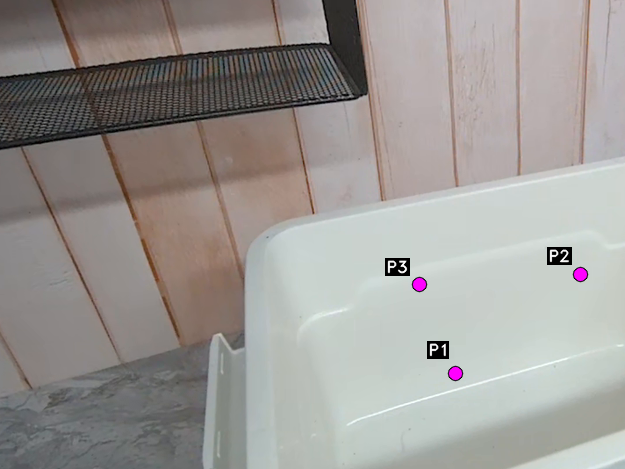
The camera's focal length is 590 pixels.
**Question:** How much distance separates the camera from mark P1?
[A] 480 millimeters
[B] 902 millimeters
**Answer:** A

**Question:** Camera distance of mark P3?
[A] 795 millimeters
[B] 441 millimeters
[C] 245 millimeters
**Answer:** B

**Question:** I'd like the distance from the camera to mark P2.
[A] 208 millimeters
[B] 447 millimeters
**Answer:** B

